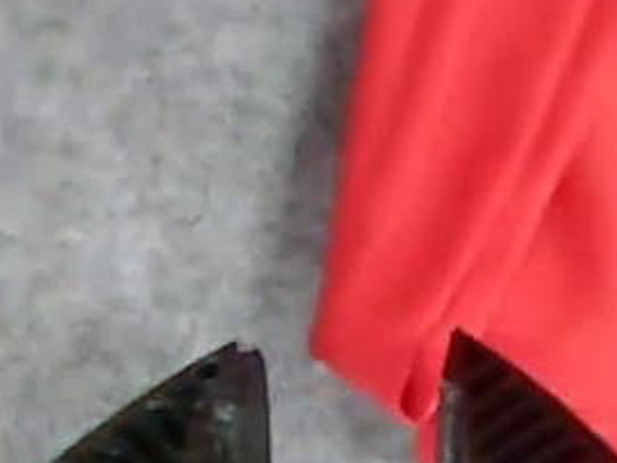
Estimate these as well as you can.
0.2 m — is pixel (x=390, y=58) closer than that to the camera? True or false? True
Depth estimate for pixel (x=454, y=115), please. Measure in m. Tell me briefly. Seen from the camera, pixel (x=454, y=115) lies at a depth of 0.13 m.
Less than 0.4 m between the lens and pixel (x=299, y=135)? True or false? True
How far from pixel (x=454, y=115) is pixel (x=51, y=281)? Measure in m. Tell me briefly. The estimated distance from pixel (x=454, y=115) to pixel (x=51, y=281) is 0.07 m.
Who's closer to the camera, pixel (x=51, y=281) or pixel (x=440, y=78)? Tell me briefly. In the comparison between pixel (x=51, y=281) and pixel (x=440, y=78), the closer to the camera is pixel (x=440, y=78).
